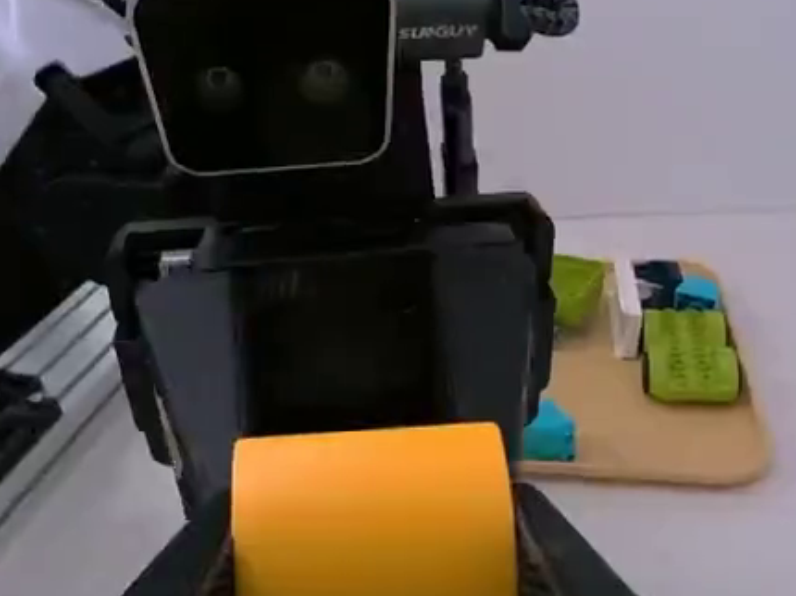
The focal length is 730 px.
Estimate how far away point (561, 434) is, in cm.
44.6
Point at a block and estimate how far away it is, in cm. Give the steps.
Position in the image: (550, 437)
Endpoints: (549, 400), (549, 459)
Span in the image = 459 - 400 = 59 px
True span ≈ 3.7 cm
Depth = focal length * true span / span in the image = 730 * 3.7 / 59 = 45.8 cm
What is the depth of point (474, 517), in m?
0.081
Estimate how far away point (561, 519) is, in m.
0.081
